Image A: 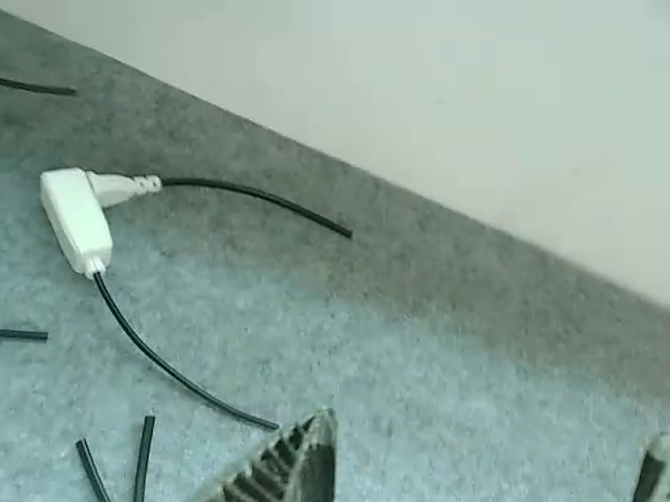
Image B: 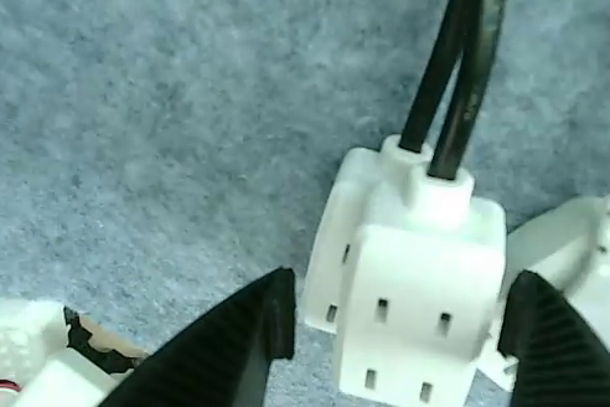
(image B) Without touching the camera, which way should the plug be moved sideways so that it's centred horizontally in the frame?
left
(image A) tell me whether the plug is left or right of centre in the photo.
left
